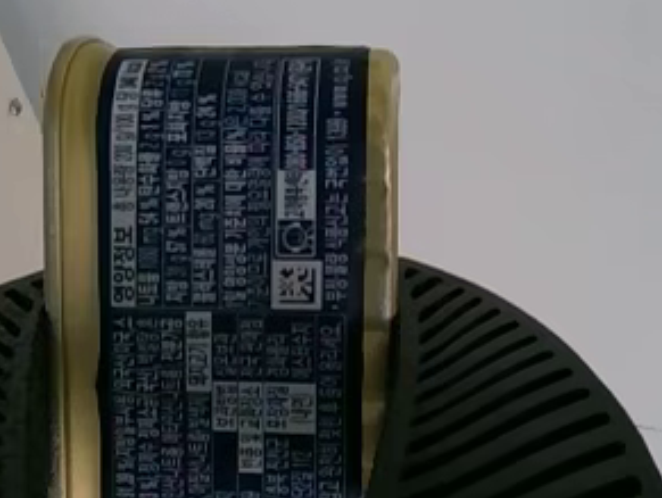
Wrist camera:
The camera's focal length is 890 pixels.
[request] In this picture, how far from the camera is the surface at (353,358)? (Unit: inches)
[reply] It's roughly 4.5 in from the lens.
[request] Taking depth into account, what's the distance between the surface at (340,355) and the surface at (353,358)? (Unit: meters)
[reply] 0.002 m or so.
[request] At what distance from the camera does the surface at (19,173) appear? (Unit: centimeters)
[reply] Roughly 75.2 cm.
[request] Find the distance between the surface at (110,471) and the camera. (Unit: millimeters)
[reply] Its depth is about 116 mm.
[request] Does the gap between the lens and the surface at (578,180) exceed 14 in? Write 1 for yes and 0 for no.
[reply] 1
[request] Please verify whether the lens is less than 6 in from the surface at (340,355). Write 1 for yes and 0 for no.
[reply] 1
